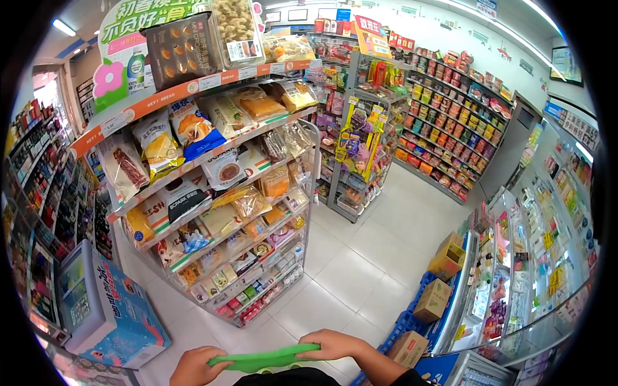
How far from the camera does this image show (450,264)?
133.8 cm

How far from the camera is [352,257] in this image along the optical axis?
1.950 metres

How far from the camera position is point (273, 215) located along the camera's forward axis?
0.884 metres

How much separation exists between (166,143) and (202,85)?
14.5 cm

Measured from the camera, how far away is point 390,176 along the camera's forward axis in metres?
2.436

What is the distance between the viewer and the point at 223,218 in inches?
26.38

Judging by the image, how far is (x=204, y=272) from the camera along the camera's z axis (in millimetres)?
674

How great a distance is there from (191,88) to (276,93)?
1.212 ft

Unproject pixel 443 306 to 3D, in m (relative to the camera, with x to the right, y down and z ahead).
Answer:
(1.133, 0.900, 1.107)

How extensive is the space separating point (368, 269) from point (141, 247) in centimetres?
193.2

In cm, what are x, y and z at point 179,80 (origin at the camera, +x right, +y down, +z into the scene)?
(-23.6, -22.0, 27.4)

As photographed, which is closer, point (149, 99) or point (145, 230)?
point (149, 99)

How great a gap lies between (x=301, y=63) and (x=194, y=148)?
37.8 cm

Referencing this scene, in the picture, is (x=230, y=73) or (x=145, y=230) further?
(x=145, y=230)

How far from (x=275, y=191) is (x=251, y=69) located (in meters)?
0.454

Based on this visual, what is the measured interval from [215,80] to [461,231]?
2.794 meters

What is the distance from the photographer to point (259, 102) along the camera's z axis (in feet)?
1.804

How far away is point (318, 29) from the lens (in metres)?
2.334

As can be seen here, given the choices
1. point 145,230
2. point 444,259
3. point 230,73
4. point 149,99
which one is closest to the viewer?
point 149,99

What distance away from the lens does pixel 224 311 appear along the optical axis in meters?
0.927

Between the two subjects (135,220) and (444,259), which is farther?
(444,259)

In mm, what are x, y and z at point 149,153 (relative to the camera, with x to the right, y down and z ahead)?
(-333, -91, 325)

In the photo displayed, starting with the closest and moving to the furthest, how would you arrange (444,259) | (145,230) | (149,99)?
1. (149,99)
2. (145,230)
3. (444,259)
